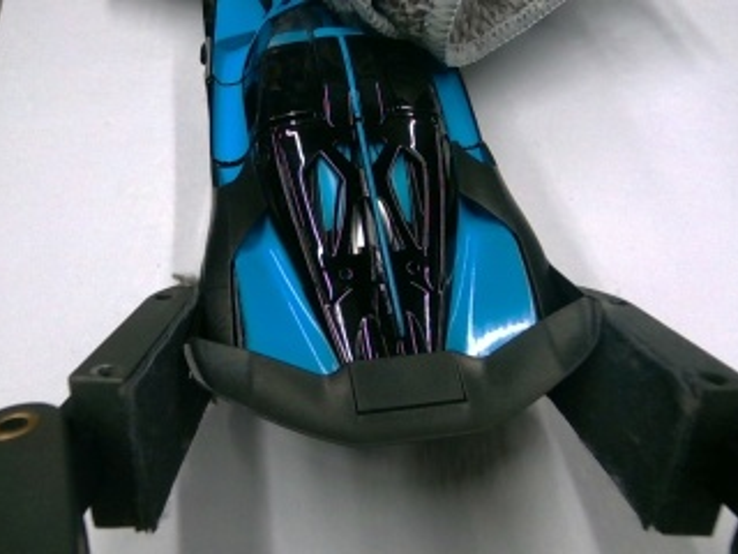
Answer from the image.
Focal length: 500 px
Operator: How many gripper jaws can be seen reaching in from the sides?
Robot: Two
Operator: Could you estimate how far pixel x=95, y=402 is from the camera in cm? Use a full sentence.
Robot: The estimated depth of pixel x=95, y=402 from the camera is 5.9 centimeters.
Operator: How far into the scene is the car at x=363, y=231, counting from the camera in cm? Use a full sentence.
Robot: The car at x=363, y=231 has a depth from the camera of 8.3 centimeters.
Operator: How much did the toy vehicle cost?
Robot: I can't tell its price from the photo.
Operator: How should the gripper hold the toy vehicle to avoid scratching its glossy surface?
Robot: Grip it gently by its matte black edges
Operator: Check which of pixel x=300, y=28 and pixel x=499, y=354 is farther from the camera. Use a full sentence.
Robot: For pixel x=300, y=28 versus pixel x=499, y=354, the deeper object is pixel x=300, y=28.
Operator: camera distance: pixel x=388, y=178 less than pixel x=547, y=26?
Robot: yep
